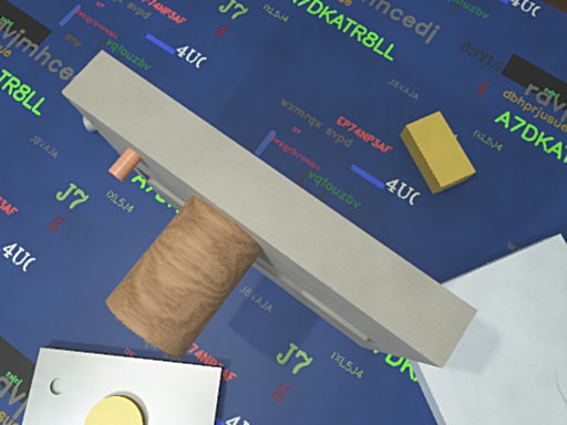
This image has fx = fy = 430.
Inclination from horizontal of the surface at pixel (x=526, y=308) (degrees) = 0
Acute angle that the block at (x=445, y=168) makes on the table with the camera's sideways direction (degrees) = 66
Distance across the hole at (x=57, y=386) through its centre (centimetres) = 1.2
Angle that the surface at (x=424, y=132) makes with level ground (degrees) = 0
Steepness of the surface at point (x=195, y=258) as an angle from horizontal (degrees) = 9
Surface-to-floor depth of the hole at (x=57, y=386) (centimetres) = 0.3
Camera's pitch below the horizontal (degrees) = 75
